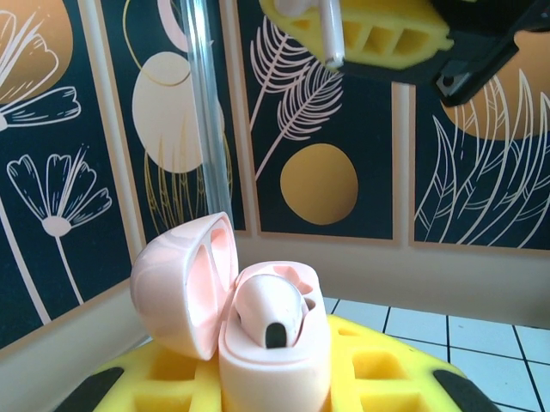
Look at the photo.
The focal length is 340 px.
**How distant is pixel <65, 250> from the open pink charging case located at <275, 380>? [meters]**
0.560 meters

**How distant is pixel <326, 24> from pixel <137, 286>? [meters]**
0.091 meters

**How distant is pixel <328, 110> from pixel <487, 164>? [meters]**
0.308 meters

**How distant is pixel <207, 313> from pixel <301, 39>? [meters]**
0.090 meters

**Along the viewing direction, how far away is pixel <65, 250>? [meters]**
0.516 meters

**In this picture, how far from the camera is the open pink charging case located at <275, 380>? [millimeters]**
57 millimeters

